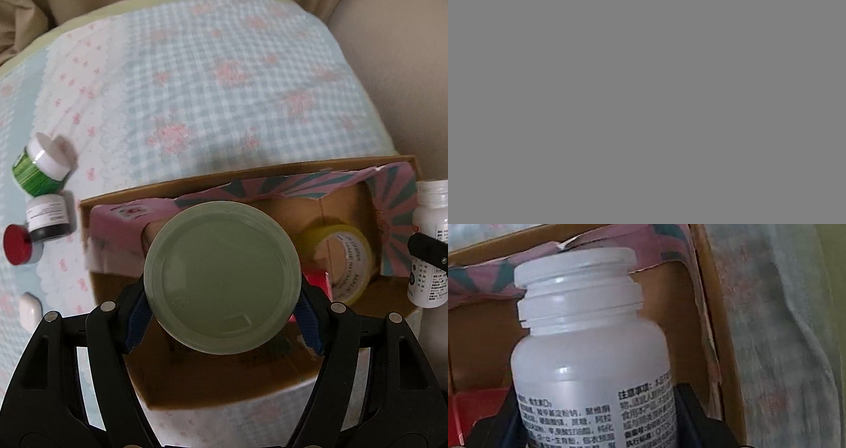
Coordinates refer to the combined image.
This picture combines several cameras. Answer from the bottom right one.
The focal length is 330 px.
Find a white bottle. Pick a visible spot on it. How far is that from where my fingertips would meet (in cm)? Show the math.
Where the fingertips would meet: pixel (602, 396), depth ≈ 12.9 cm
White bottle: pixel (599, 424), depth ≈ 8.4 cm
Forward = object depth − fingertip depth = 8.4 − 12.9 = -4.5 cm
Right of the fingertips ≈ -0.1 cm
Down from the fingertips ≈ -0.5 cm
Straight-line distance = √(forward² + right² + down²) = √((-4.5)² + (-0.1)² + (-0.5)²) = 4.5 cm
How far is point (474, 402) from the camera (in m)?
0.194
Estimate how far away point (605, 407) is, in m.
0.084
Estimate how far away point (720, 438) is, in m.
0.084
